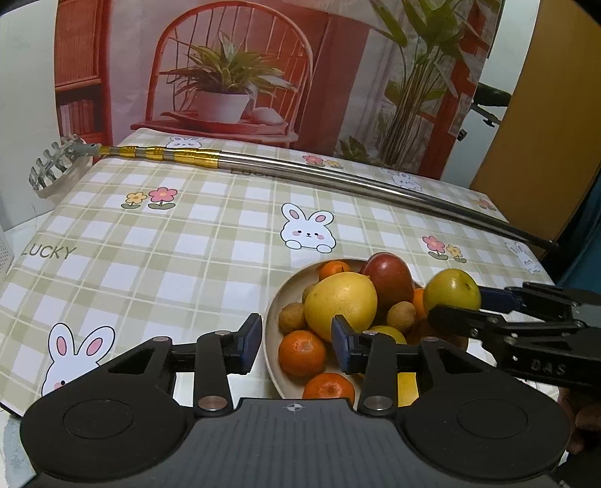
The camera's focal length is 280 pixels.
Q: How far into the scene is pixel (501, 336), counting from the camera? Roughly is fine. Tell me briefly.
A: In this image, the depth of pixel (501, 336) is roughly 122 mm.
Q: How far into the scene is the fruit plate located at (271, 323), counting from the camera? Roughly is fine. Tell me briefly.
A: In this image, the depth of the fruit plate located at (271, 323) is roughly 223 mm.
Q: How far into the scene is pixel (75, 364), counting from the camera? Roughly is fine. Tell me briefly.
A: In this image, the depth of pixel (75, 364) is roughly 169 mm.
Q: How far into the scene is pixel (88, 190), counting from the camera? Roughly is fine. Tell me briefly.
A: In this image, the depth of pixel (88, 190) is roughly 333 mm.
